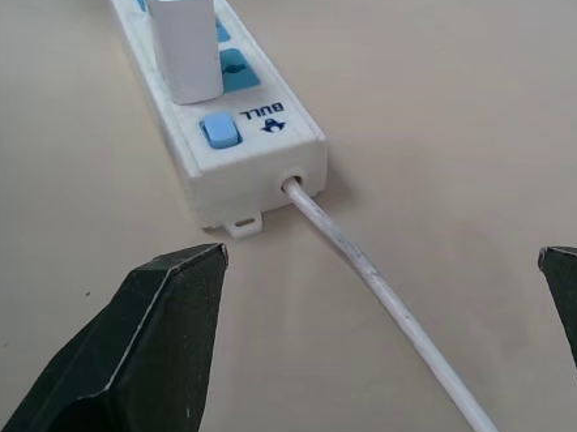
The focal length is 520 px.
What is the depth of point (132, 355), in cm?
6.2
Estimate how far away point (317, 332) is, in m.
0.179
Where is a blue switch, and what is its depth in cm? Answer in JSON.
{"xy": [221, 131], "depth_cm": 18.8}
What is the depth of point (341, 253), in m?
0.202
